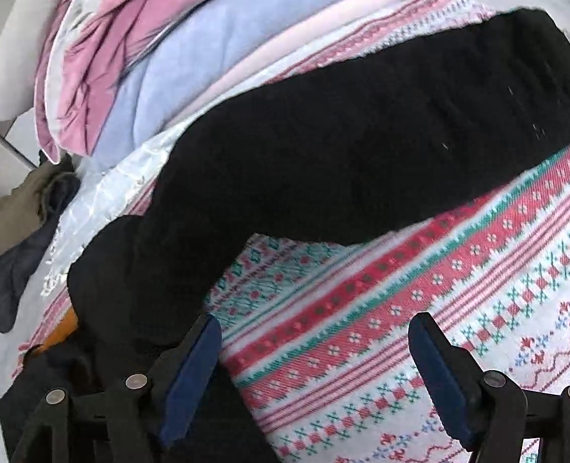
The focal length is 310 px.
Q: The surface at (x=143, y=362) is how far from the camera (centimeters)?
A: 20.4cm
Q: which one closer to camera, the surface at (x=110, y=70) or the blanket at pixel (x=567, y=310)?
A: the blanket at pixel (x=567, y=310)
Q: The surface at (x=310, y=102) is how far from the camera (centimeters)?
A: 20.8cm
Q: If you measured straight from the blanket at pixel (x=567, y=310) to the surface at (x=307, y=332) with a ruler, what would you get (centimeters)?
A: 15.6cm
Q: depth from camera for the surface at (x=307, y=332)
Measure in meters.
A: 0.188m
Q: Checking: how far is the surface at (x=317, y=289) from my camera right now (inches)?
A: 7.9in
